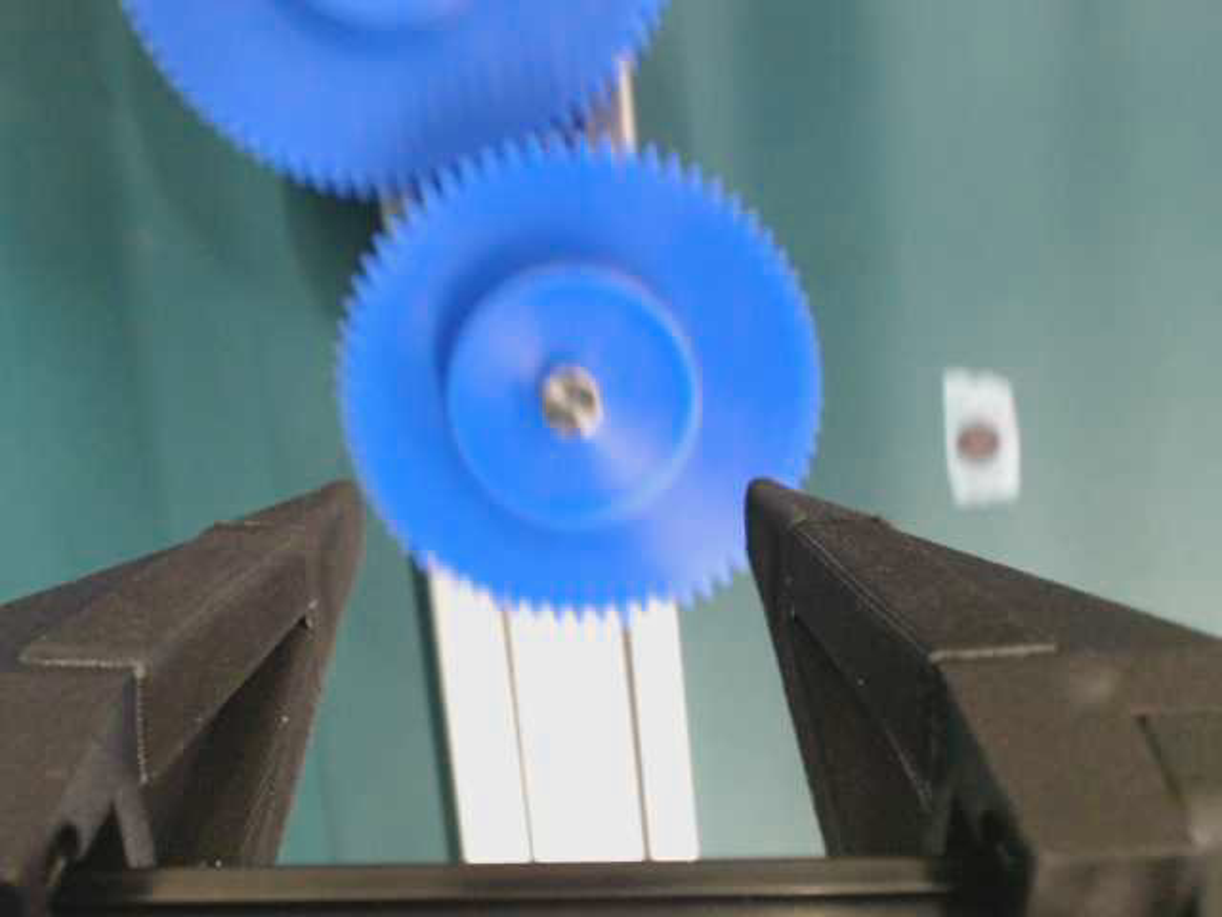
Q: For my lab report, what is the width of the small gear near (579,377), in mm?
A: My estimate is 103 mm.
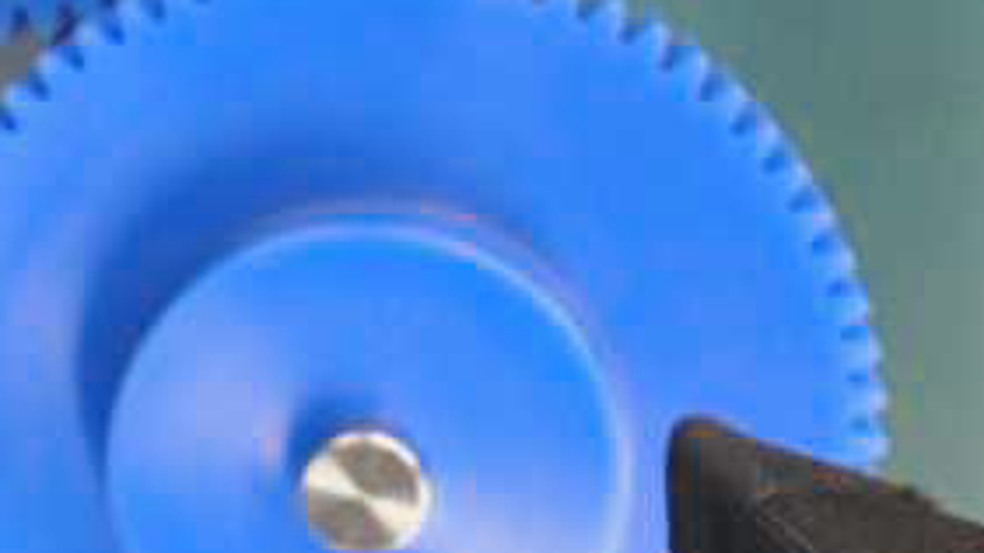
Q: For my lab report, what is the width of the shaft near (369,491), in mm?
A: My estimate is 12 mm.
